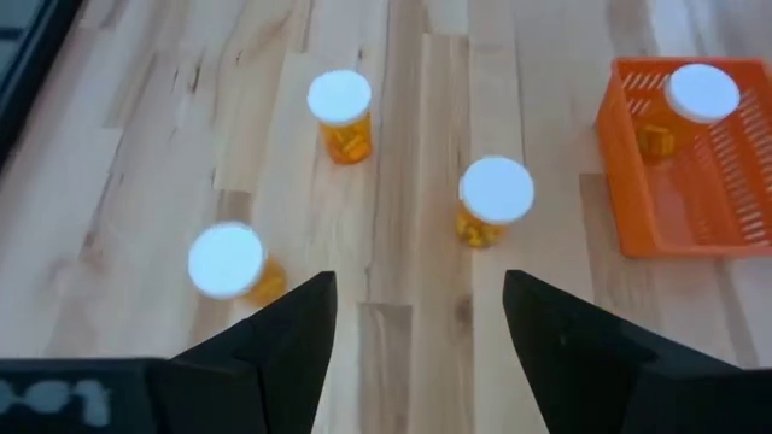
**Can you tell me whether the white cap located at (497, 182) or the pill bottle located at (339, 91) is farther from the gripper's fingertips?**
pill bottle

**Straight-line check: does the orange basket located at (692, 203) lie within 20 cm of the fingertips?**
nope

